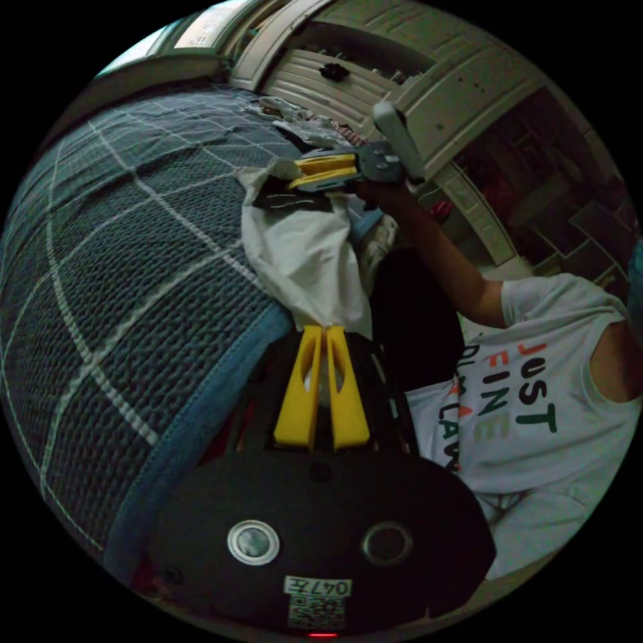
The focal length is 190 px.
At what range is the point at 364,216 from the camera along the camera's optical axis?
0.497 metres

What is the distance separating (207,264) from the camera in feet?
0.655

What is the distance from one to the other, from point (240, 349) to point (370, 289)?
0.982ft

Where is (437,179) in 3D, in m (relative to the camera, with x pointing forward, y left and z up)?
(0.944, -0.796, 1.043)

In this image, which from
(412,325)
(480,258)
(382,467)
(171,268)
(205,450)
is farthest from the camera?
(480,258)

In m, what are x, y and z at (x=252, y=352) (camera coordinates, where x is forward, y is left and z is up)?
(0.186, 0.074, -0.026)

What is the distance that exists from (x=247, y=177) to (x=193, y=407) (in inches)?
15.57

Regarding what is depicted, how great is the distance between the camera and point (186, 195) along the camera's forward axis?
0.730ft

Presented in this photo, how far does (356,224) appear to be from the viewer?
0.447m

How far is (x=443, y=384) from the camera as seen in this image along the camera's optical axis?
371 mm

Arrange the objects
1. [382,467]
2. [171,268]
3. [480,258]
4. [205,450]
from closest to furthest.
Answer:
1. [382,467]
2. [205,450]
3. [171,268]
4. [480,258]

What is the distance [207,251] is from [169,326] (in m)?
0.111

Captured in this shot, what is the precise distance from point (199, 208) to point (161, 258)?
0.407 feet

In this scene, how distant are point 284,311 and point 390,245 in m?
0.481

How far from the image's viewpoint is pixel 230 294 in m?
0.201

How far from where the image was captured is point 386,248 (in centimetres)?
51.6

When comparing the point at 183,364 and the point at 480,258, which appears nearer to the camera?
the point at 183,364

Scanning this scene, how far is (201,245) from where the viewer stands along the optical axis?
205 millimetres

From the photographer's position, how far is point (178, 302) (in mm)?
166

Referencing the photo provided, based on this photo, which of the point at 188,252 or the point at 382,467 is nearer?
the point at 382,467

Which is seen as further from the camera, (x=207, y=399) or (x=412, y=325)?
(x=412, y=325)

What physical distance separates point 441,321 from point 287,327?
0.369 metres

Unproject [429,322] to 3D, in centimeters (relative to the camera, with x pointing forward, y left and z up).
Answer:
(39.7, -24.1, 1.1)
